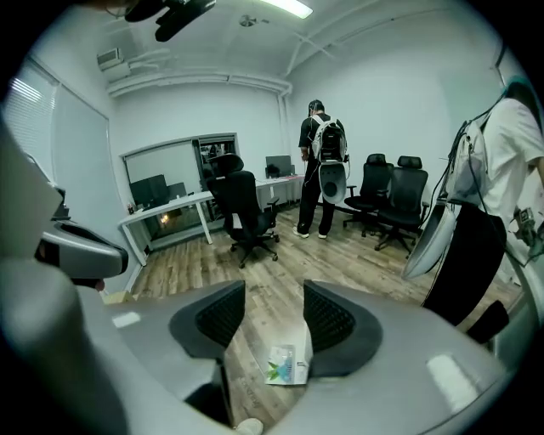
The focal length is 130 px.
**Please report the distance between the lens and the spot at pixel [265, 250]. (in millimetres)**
It's roughly 1654 millimetres from the lens.

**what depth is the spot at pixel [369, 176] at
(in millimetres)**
The spot at pixel [369, 176] sits about 1719 millimetres away.

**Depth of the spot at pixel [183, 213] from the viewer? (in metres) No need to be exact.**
It's 2.58 metres away.

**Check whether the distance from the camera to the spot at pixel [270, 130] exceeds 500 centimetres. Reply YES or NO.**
NO

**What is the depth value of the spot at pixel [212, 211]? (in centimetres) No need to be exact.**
I'd say 271 centimetres.

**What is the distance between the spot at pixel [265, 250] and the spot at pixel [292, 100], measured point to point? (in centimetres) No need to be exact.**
My estimate is 344 centimetres.

